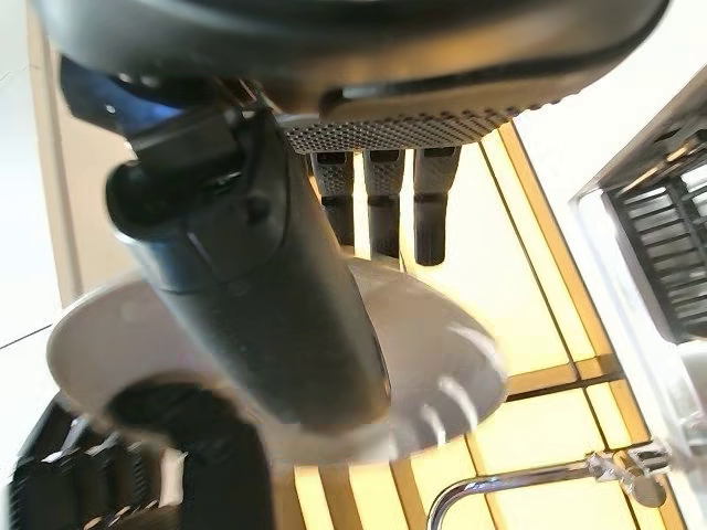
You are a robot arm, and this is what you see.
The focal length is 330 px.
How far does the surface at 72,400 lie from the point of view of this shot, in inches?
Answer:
4.8 inches
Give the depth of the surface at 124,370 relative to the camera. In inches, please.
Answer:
4.7 inches
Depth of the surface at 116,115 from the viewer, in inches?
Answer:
1.9 inches
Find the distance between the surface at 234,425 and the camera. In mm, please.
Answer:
108 millimeters
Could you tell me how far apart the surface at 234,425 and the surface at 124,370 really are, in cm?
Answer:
4.8 centimeters
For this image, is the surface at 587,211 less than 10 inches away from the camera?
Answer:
no
